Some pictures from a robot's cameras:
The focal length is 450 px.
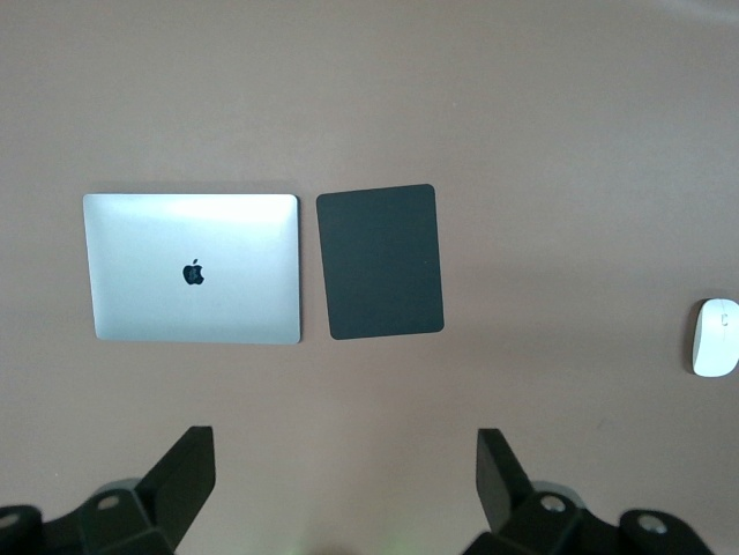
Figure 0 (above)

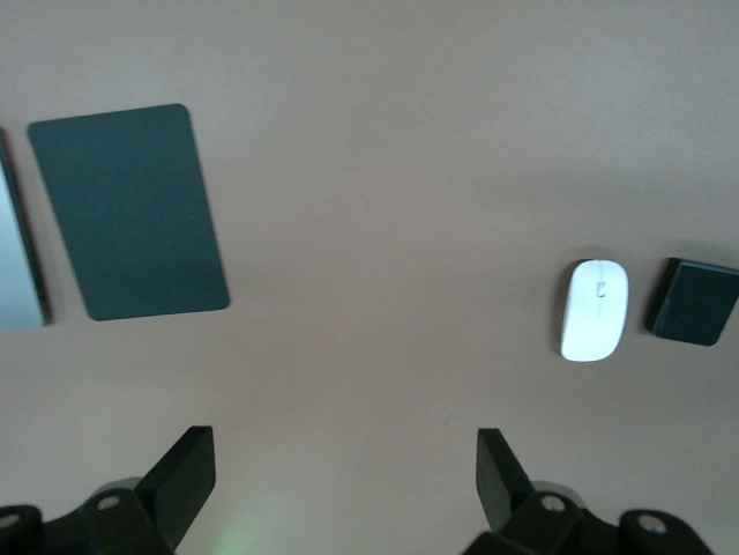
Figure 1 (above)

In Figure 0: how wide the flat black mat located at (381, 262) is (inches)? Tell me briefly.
Close to 6.4 inches.

